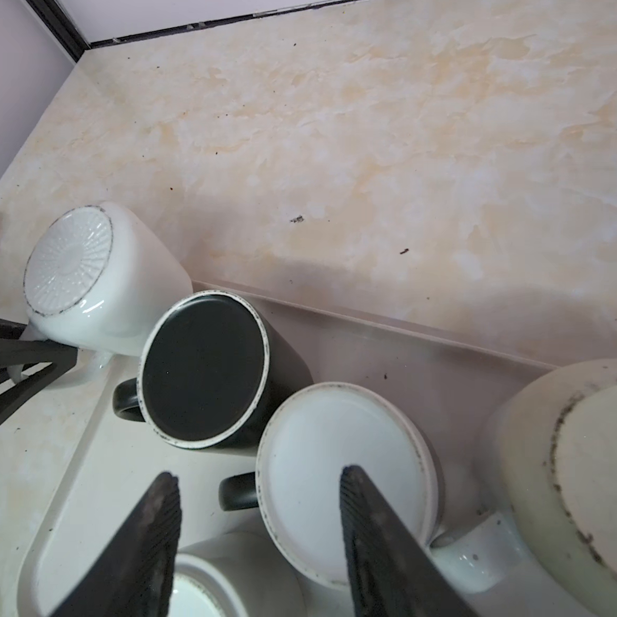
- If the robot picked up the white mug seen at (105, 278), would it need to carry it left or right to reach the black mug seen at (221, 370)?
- right
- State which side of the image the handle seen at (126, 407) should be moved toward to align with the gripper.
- right
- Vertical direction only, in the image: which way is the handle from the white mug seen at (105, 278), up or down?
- down
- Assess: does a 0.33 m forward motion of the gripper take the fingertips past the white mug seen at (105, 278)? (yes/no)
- yes
